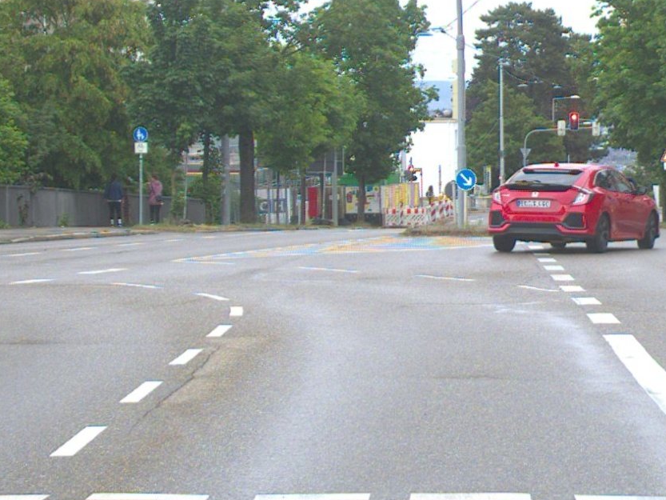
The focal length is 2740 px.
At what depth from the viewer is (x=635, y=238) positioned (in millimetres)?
43436

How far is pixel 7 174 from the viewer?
223 feet

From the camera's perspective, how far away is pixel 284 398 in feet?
56.4

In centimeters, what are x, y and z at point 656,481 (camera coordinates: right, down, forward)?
(150, 106, 1266)

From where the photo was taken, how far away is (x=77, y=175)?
7654cm

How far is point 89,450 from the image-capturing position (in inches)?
553

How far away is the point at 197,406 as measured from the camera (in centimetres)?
1647

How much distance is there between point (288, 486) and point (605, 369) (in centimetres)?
701

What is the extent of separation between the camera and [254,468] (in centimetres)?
1317

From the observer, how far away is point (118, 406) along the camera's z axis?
54.2ft

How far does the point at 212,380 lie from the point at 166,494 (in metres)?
6.27

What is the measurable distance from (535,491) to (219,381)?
240 inches

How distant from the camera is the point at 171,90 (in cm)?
7998

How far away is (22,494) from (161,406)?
415 cm

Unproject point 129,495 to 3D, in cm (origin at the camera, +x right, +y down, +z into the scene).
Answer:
(-89, 107, 1211)

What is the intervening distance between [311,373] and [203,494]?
21.7 feet

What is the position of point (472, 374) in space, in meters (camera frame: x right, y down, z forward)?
(0.96, 0.85, 18.88)
